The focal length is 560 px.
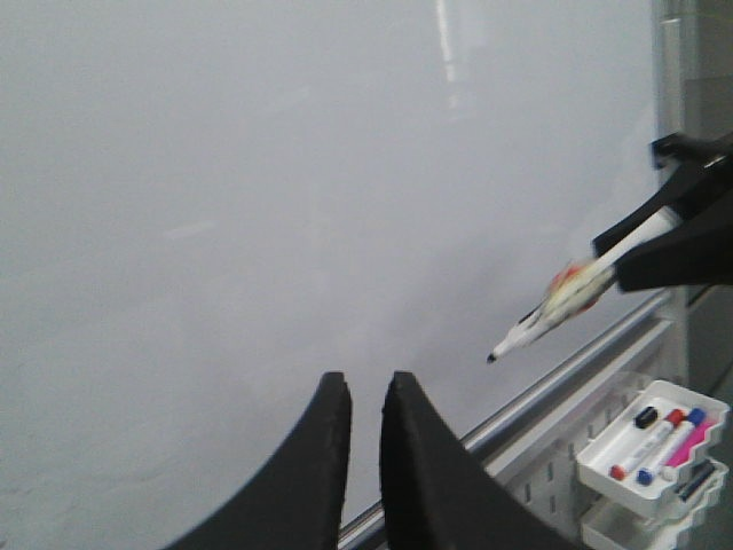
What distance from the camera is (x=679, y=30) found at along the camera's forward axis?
59.7cm

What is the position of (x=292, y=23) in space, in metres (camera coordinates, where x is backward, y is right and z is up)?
(-0.324, -0.042, 0.130)

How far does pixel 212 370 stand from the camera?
0.318 meters

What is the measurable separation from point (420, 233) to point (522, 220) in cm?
12.6

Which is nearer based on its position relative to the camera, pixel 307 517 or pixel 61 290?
pixel 307 517

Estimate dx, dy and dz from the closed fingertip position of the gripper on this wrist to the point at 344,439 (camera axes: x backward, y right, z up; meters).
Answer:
(0.026, -0.003, 0.003)

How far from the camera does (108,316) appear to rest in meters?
0.278

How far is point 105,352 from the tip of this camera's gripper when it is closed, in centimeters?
20.8

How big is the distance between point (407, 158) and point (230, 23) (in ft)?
0.482

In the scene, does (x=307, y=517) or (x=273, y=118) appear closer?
(x=307, y=517)

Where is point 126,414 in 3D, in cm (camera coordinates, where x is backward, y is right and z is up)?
(-29.0, -12.2, -8.2)

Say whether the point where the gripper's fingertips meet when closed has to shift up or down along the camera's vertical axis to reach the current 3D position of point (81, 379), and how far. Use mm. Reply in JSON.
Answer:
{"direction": "down", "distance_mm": 28}

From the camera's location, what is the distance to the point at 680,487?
62.1cm

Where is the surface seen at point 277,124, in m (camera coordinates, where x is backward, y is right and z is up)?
(-0.327, -0.052, 0.074)

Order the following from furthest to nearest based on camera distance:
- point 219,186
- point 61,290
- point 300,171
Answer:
point 300,171
point 219,186
point 61,290

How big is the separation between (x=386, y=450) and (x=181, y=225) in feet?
0.734

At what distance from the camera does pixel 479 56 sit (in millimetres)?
431

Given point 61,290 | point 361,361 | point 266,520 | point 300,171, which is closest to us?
point 266,520

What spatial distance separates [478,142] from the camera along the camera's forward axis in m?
0.440

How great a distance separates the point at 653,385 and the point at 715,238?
523mm

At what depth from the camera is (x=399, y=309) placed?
406mm

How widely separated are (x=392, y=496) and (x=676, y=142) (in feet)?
1.073

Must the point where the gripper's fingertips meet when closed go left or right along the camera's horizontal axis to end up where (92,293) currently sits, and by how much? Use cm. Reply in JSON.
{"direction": "left", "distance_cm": 13.1}

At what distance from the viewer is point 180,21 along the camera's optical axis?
284 millimetres

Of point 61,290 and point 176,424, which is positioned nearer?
point 61,290

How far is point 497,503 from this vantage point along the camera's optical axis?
0.233 feet

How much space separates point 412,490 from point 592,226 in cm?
54.6
